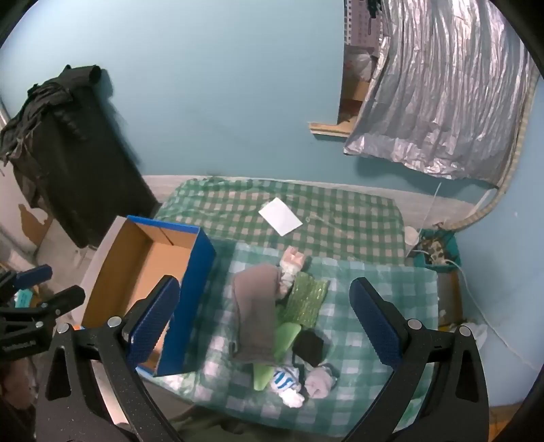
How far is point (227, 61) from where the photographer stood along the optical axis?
1.868ft

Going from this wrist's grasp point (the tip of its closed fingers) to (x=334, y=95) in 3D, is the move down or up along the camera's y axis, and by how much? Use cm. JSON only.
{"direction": "up", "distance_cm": 47.6}

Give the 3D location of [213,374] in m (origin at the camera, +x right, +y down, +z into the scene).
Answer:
(-0.102, 0.312, 0.332)

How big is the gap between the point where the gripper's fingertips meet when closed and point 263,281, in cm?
27.3

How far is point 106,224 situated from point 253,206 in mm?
825

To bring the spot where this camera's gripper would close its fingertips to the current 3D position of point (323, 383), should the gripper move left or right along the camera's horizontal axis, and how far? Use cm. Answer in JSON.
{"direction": "right", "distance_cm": 10.3}

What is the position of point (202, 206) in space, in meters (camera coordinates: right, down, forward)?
(-0.314, -0.071, 1.052)

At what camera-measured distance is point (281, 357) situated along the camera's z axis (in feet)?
1.113

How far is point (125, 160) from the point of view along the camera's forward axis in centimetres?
100.1

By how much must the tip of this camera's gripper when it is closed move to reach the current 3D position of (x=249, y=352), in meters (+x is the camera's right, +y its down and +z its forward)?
(-0.024, 0.186, 0.171)

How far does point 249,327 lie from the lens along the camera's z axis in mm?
337

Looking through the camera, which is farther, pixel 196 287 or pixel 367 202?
pixel 367 202

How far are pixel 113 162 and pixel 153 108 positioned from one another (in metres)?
0.401

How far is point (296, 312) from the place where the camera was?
0.388 meters

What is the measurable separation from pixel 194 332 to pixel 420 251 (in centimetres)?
127.0

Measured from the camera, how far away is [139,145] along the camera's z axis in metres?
0.958

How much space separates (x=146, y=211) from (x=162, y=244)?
909 mm

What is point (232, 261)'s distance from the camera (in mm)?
483

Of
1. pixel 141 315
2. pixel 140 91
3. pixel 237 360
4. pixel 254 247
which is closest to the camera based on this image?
pixel 141 315

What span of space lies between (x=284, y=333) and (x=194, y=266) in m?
0.220

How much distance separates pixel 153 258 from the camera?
503 millimetres

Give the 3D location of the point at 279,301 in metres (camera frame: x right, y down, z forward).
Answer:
(0.033, 0.170, 0.418)

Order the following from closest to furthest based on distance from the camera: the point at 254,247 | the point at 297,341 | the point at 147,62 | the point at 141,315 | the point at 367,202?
the point at 141,315 → the point at 297,341 → the point at 254,247 → the point at 147,62 → the point at 367,202

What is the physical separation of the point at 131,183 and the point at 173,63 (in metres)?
0.779

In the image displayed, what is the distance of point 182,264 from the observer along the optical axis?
48.6 cm

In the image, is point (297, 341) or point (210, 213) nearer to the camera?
point (297, 341)

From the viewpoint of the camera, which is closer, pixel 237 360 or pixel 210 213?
pixel 237 360
